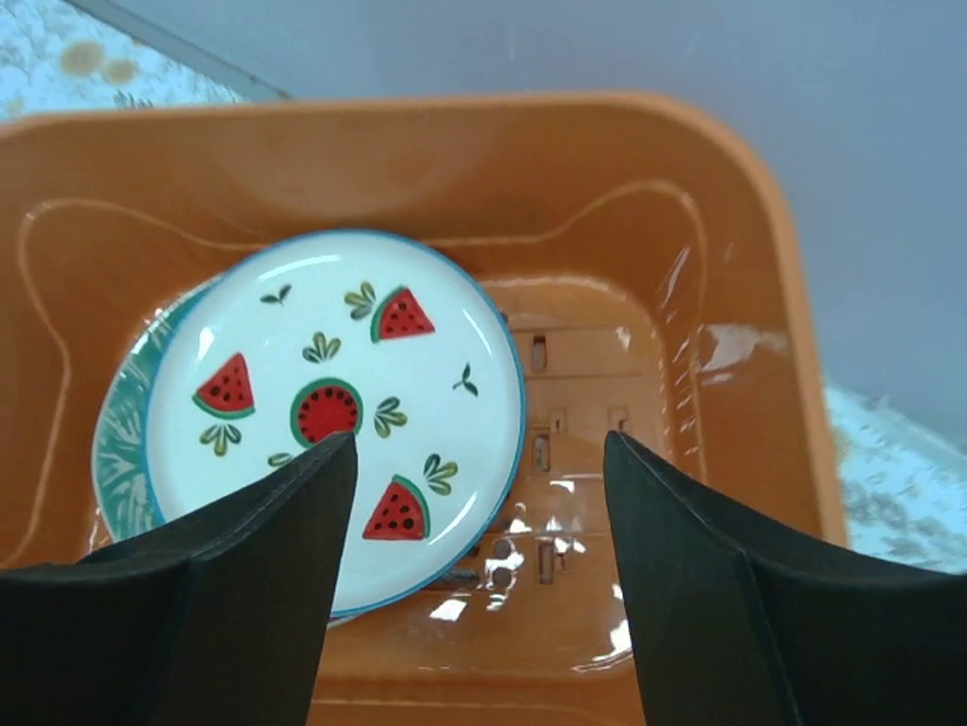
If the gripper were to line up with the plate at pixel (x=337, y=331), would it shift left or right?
Left
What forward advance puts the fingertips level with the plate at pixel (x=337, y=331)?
5.9 in
